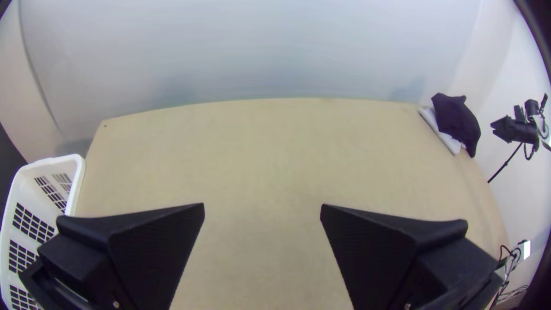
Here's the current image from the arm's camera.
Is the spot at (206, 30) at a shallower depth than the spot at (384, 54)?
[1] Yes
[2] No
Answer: [1]
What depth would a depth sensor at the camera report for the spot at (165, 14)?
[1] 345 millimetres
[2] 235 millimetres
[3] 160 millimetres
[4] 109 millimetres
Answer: [1]
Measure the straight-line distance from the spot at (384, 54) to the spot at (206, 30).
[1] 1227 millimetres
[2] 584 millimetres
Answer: [2]
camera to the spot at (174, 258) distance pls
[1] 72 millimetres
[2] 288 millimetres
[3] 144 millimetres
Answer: [1]
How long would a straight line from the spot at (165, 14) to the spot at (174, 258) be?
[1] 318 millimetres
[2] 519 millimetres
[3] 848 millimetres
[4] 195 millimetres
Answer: [2]
